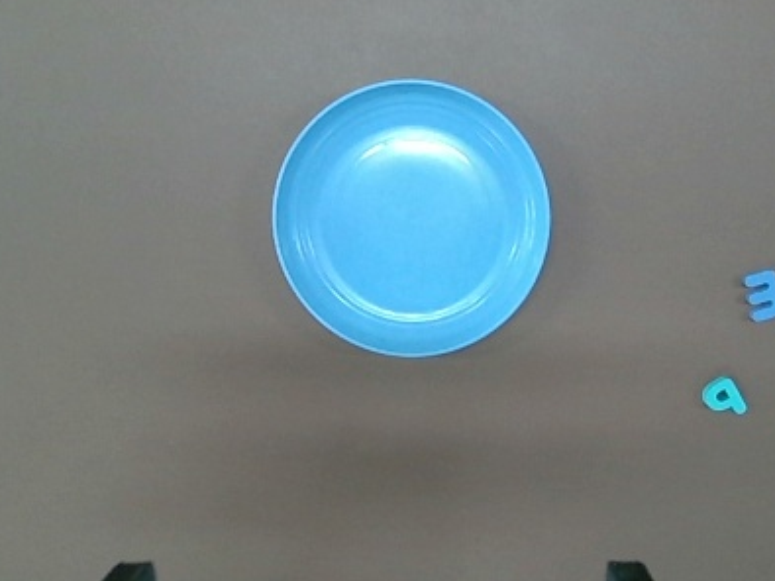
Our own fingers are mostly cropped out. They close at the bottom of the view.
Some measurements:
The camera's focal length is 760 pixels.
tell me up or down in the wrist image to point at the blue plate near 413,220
up

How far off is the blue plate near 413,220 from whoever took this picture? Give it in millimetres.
561 millimetres

